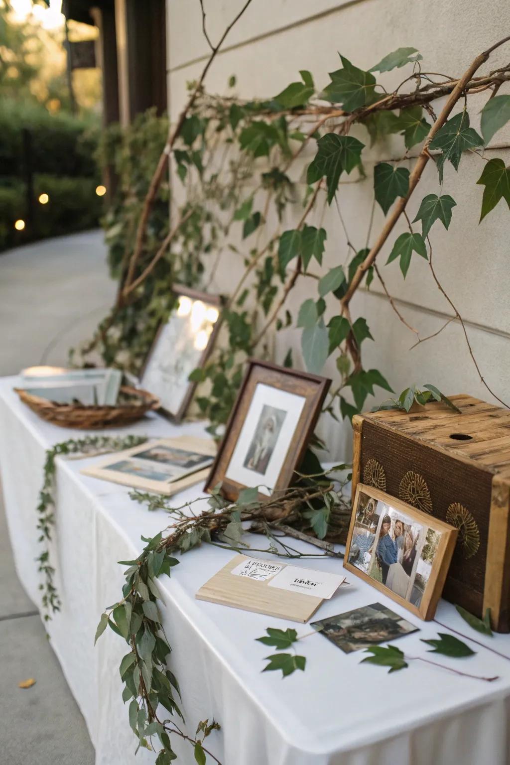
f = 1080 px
**Question:** How far is the trailing greenery garland at column 49, row 502 from me, looking through this camera, in feet? Answer in JSON.
**Answer:** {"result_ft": 7.8}

**Question:** Estimate the distance from the camera to the framed portrait photo at column 267, row 429. (Unit: feet) Answer in JSON.
**Answer:** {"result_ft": 6.9}

**Question:** Guess how far the pale wood tray is from the lens. (Unit: feet) Answer in JSON.
**Answer:** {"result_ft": 5.7}

**Question:** Say the depth of the photo of group of women at column 393, row 549. (Unit: feet) Answer in JSON.
**Answer:** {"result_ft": 5.7}

